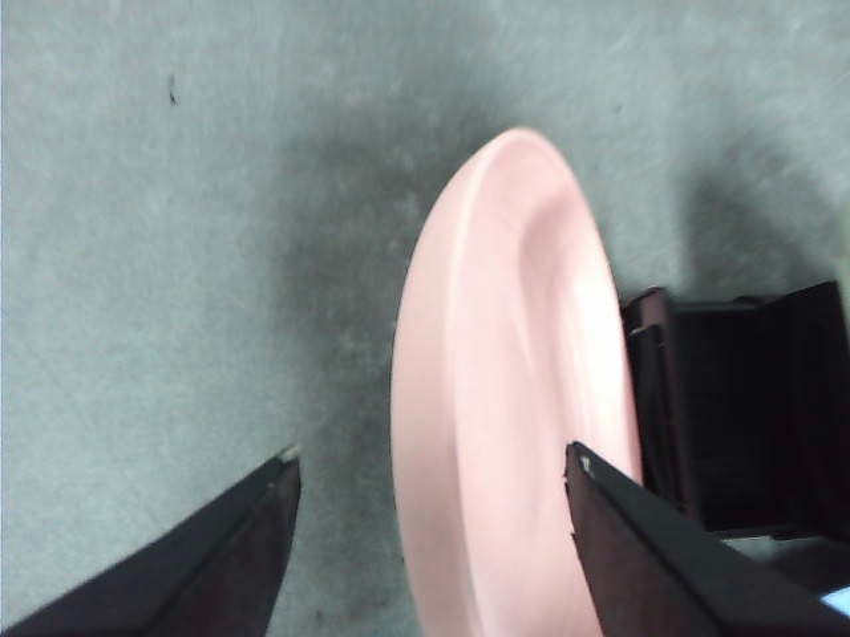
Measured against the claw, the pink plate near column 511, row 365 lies right.
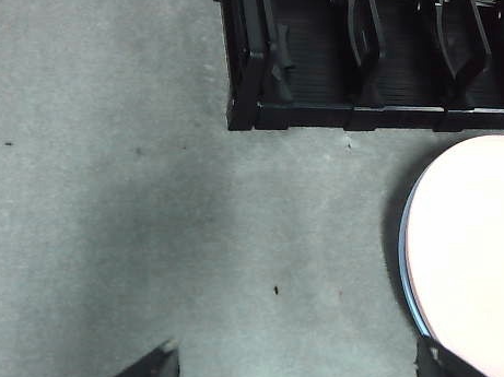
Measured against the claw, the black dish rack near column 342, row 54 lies right.
